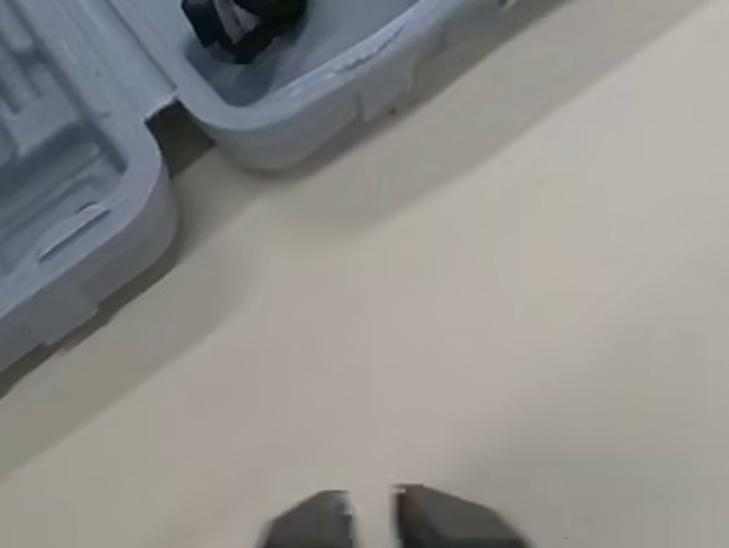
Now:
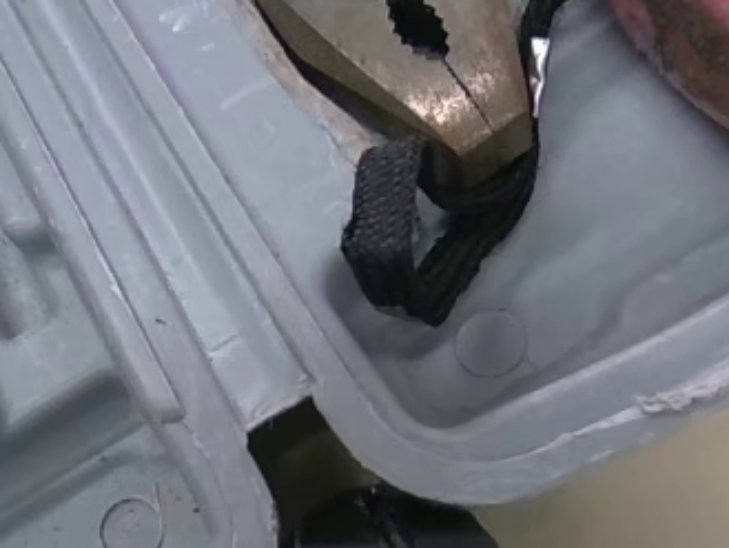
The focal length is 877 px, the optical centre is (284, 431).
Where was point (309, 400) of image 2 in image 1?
[177, 100]
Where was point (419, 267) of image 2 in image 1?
[235, 35]
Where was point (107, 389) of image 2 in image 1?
[74, 135]
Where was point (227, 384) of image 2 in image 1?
[132, 97]
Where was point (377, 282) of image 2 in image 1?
[203, 29]
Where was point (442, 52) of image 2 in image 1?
out of view
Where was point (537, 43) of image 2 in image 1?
out of view
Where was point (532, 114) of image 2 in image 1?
out of view
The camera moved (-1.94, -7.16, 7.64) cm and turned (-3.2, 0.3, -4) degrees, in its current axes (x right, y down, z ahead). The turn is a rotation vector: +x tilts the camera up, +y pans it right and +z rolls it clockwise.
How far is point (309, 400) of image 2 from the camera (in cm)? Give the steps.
In image 1: (177, 100)
Lens distortion: small
With the camera's turn undone = (177, 100) rotated by (3.2, -0.3, 4) degrees = (195, 36)
Disparity in y = 36 - 400 = -364 px
Pixels from centre = 36 - 431 = -395 px
Depth = (focal length · move down - pixels from centre · move ahead) / disparity = (877 · (-7.16) - (-395) · 7.64) / (-364) = (-6279.32 - (-3017.8)) / (-364) = -3261.52 / (-364) = 9.0 cm
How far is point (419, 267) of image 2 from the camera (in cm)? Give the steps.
In image 1: (235, 35)
Lens distortion: small
With the camera's turn undone = (235, 35) rotated by (3.2, -0.3, 4) degrees = (259, -28)
Disparity in y = -28 - 267 = -295 px
Pixels from centre = -28 - 431 = -459 px
Depth = (focal length · move down - pixels from centre · move ahead) / disparity = (877 · (-7.16) - (-459) · 7.64) / (-295) = (-6279.32 - (-3506.76)) / (-295) = -2772.56 / (-295) = 9.4 cm
